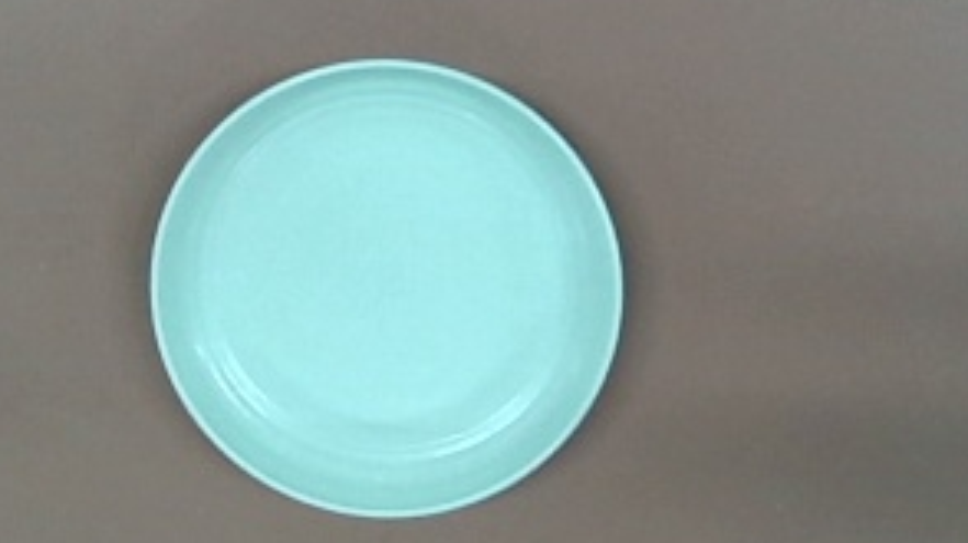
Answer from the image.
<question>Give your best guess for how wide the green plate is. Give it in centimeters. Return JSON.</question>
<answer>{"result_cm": 19.9}</answer>
